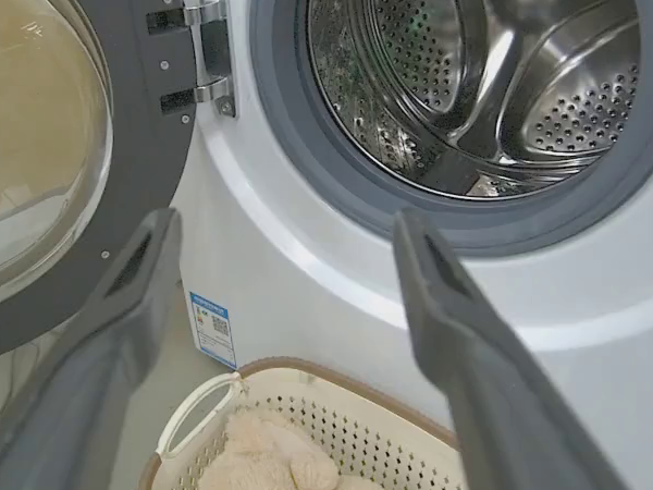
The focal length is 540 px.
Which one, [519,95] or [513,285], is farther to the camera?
[519,95]

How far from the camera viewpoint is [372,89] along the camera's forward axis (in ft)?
2.723

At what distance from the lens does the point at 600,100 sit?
2.295ft

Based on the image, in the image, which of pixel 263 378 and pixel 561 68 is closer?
pixel 263 378

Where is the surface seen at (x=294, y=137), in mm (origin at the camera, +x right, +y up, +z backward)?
(-31, 105, -515)

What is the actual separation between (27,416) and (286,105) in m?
0.466

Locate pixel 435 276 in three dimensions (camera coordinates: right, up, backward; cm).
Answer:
(1.8, -0.5, -9.4)

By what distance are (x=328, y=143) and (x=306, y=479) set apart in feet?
1.063

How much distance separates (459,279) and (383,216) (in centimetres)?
41.4

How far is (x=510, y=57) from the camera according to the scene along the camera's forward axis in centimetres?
73.6

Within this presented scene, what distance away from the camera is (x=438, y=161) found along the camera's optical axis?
31.95 inches

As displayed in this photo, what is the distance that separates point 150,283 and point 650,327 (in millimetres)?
411

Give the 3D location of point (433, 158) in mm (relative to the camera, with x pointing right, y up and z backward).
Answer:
(161, 131, -818)

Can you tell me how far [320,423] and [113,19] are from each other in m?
0.473

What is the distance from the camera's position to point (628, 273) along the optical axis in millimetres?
411

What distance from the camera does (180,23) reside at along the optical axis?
454mm

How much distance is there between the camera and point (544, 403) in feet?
0.240

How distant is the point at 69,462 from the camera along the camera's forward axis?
0.065m

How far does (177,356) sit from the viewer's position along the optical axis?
81.9 cm

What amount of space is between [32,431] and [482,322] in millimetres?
63

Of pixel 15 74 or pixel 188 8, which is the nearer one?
pixel 15 74

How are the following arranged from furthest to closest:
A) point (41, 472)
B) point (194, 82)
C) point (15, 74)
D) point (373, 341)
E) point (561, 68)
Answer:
point (561, 68)
point (373, 341)
point (194, 82)
point (15, 74)
point (41, 472)

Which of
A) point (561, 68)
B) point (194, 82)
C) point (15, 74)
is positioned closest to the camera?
point (15, 74)
